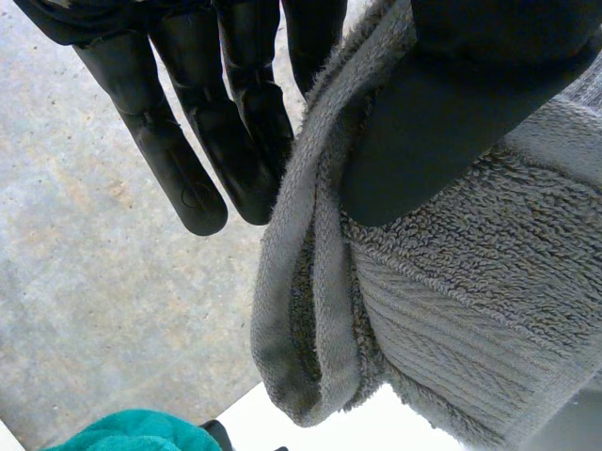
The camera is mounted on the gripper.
- how far apart the point at (103, 288) and the point at (47, 436)
Report lengths in cm.
- 23.4 centimeters.
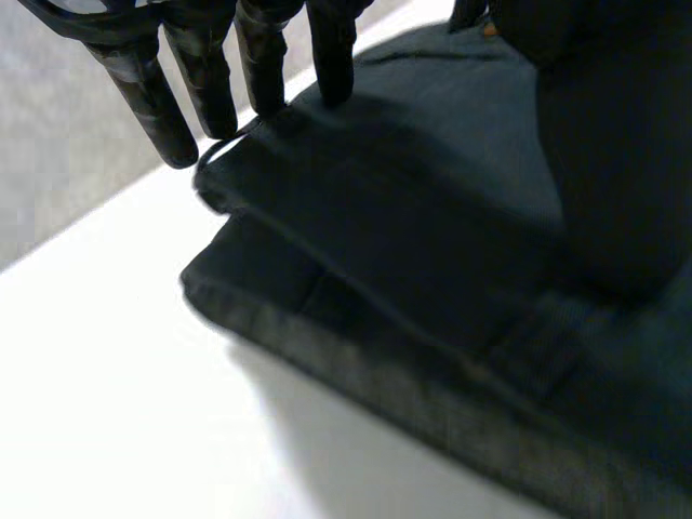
- how far apart the point at (57, 76) and the point at (84, 386)
Report lengths in cm.
- 43.2 centimeters.
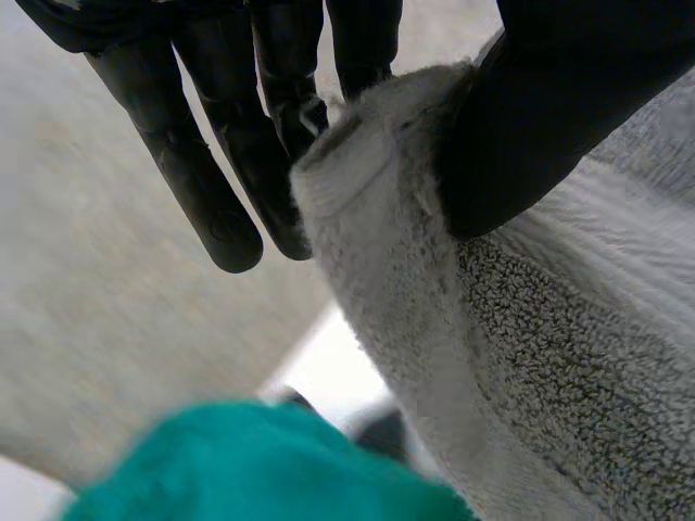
- how far apart the point at (40, 35) and the point at (358, 502)
Report lengths in cm.
- 56.0 centimeters.
